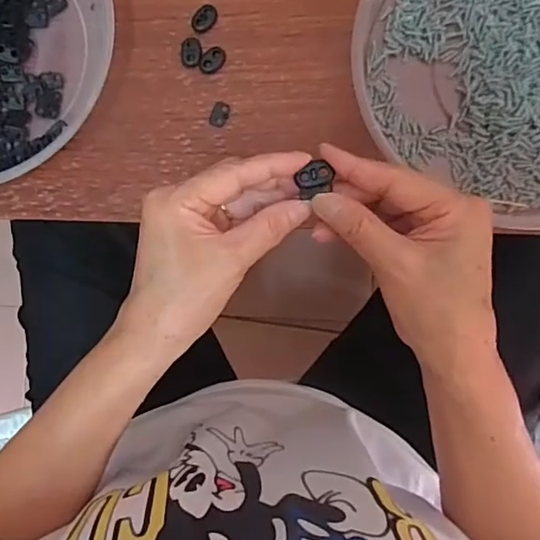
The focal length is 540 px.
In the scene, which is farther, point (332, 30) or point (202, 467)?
point (332, 30)

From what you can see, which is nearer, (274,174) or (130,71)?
(274,174)

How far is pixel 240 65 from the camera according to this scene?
41.7 centimetres

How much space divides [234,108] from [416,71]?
13.8 centimetres

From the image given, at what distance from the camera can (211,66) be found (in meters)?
0.406

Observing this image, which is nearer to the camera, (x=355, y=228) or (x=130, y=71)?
(x=355, y=228)

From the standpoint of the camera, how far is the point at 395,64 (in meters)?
0.414

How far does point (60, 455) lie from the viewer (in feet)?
0.989

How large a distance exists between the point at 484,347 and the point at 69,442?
0.233 meters

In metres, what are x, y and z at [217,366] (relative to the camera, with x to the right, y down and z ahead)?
(-0.059, 0.103, 0.577)

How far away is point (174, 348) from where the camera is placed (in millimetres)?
293

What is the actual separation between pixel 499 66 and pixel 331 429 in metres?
0.289

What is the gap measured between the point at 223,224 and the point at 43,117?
0.623ft

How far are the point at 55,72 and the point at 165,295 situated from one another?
0.759 ft

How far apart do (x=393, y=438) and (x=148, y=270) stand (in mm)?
272

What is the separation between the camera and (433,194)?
28.4 centimetres

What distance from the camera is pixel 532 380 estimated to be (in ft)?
1.758

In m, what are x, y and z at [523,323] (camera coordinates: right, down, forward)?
(0.233, 0.050, 0.534)

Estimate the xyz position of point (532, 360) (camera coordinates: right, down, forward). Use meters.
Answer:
(0.242, 0.084, 0.535)

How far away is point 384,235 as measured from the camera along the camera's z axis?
29.0 cm

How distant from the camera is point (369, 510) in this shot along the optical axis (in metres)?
0.282
